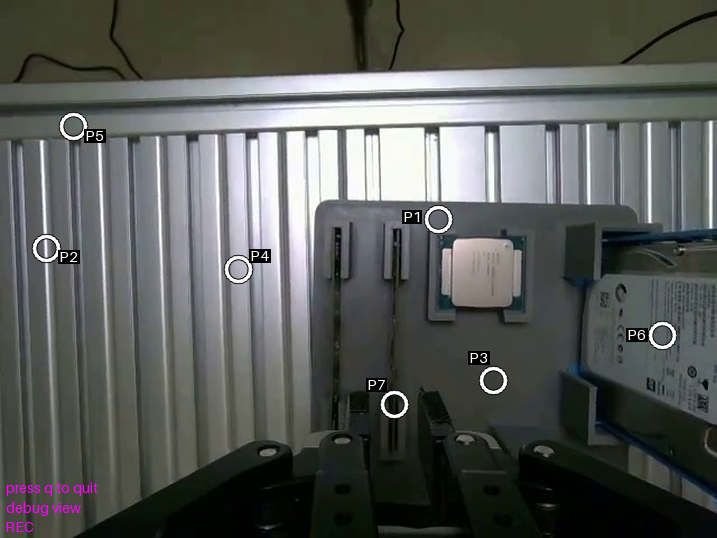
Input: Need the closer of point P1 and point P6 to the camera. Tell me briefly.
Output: Closer: point P6
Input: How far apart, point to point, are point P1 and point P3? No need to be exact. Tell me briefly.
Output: Roughly 11 centimeters in a straight line.
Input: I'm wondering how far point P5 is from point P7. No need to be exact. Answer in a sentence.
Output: My estimate is 28 centimeters.
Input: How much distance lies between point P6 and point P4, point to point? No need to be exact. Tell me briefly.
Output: Roughly 24 centimeters.
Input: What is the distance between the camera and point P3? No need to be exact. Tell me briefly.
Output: 28 centimeters.
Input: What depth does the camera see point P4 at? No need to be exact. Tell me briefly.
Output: Around 29 centimeters.
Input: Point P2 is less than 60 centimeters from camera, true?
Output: yes
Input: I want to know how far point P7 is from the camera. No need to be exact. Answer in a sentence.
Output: It's 27 centimeters away.
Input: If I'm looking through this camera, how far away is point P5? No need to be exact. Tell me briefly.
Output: Somewhere near 29 centimeters.
